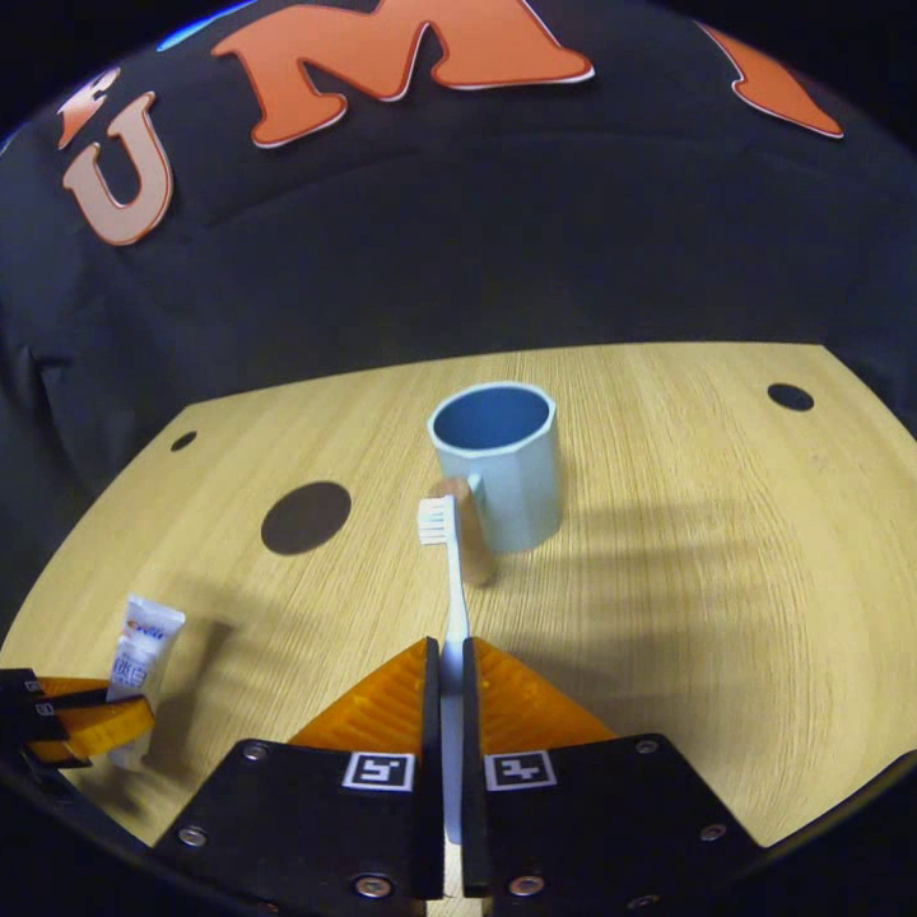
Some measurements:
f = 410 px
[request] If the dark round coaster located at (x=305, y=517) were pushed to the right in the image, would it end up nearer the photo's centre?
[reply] Yes.
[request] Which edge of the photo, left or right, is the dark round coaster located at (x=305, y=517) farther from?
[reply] Right.
